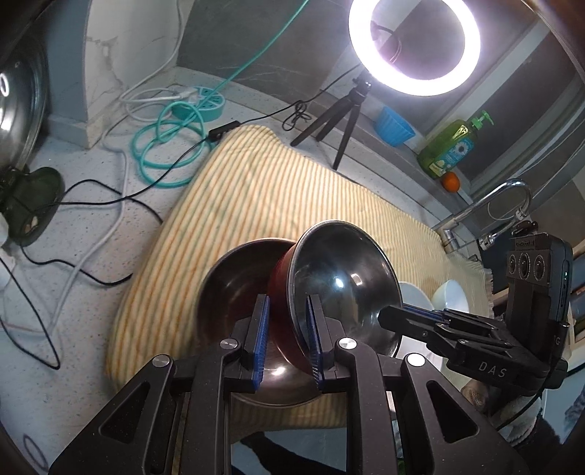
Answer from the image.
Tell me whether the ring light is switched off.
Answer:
No, it's lit.
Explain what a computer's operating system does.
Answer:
It manages the computer's hardware and lets other programs run on it.
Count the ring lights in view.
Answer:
One ring light
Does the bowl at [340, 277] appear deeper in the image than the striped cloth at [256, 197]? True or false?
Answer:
false
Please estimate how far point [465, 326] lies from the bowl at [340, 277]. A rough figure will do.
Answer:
128 millimetres
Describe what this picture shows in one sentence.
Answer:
A black gripper holds a dark, shiny bowl above a similar one on a tan striped surface, with a lit ring light, a faucet, a green bottle and tangled cables around it.
